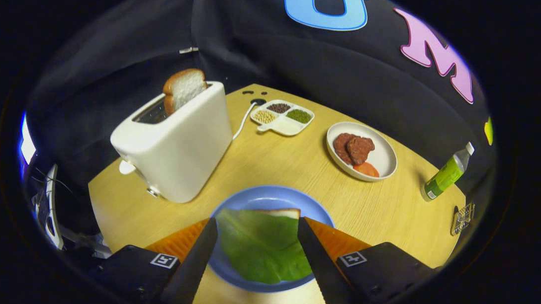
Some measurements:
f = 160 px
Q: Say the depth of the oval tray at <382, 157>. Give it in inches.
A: 14.4 inches
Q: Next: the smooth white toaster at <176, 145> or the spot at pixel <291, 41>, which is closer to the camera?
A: the smooth white toaster at <176, 145>
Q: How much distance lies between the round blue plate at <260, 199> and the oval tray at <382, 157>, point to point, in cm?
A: 34.5 centimeters
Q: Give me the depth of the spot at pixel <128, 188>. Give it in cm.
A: 26.0 centimeters
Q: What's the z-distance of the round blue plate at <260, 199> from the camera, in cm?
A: 25.9 centimeters
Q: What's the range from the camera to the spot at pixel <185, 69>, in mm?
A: 672 millimeters
